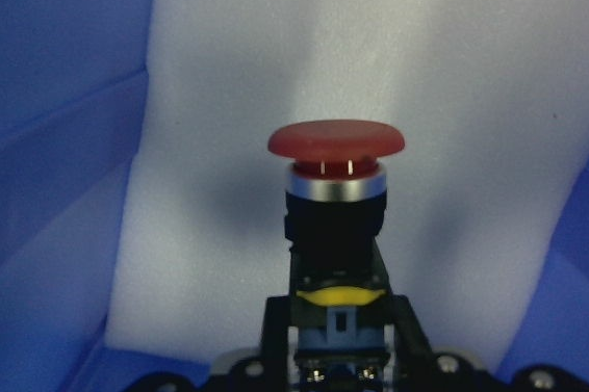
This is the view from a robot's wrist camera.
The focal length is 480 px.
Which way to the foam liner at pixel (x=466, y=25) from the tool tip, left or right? right
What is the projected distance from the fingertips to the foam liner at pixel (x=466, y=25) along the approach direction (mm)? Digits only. 25
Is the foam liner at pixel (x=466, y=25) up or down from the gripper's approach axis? up
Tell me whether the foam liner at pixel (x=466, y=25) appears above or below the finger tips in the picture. above
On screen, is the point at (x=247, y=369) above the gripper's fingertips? no
